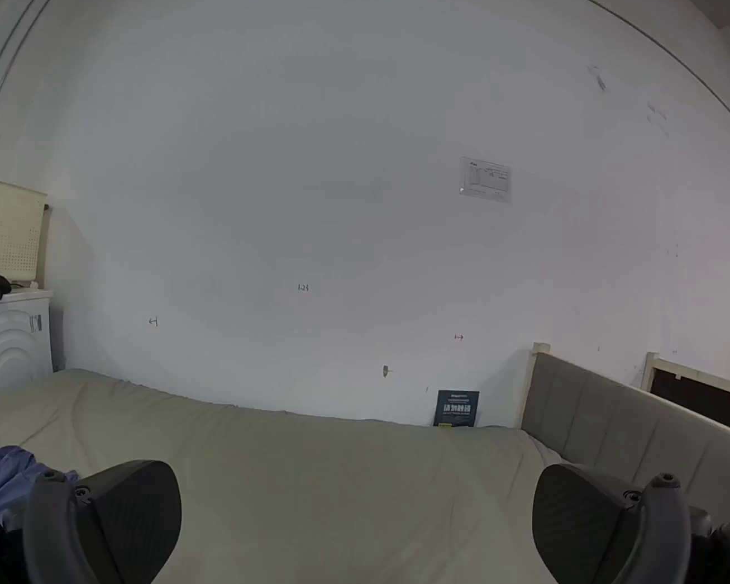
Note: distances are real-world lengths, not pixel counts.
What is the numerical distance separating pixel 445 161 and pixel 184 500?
1377 millimetres

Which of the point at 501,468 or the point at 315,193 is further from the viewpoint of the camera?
the point at 315,193

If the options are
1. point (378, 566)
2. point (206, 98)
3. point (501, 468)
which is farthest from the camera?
point (206, 98)

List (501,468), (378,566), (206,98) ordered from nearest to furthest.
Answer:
(378,566), (501,468), (206,98)

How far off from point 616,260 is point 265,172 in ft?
5.346

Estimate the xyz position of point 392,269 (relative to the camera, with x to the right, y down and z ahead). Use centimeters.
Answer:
(10.5, -8.6, 118.5)

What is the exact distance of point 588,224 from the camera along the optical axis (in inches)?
47.75

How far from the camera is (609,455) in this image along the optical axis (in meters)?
0.596

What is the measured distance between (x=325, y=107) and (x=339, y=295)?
30.65 inches

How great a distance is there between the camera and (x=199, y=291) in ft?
3.792

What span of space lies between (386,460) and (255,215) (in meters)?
0.981

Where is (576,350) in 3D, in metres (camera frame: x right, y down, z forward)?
(0.963, 0.249, 1.218)

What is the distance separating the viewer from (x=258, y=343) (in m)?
1.167

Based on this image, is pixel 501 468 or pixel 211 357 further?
pixel 211 357

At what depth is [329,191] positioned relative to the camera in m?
1.170

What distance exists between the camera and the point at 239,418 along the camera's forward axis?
3.197 feet

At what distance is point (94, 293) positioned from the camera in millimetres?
1134

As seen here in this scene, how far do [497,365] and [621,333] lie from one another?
0.738 meters

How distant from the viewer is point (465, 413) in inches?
47.34

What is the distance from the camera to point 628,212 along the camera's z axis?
122.0cm

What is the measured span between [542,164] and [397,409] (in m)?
1.227

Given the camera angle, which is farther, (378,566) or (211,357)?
(211,357)

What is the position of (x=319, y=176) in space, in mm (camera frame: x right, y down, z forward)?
(-171, -447, 1167)
